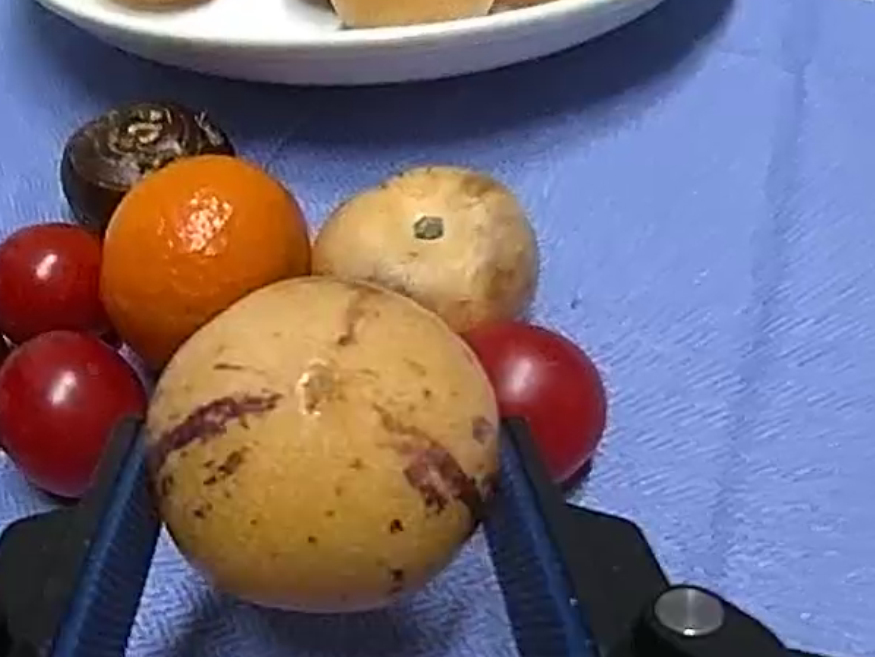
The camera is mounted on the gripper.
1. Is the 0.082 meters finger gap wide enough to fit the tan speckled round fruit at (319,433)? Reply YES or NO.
YES
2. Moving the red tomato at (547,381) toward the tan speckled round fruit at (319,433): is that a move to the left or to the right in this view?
left
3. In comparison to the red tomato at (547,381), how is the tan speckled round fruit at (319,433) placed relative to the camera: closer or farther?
closer
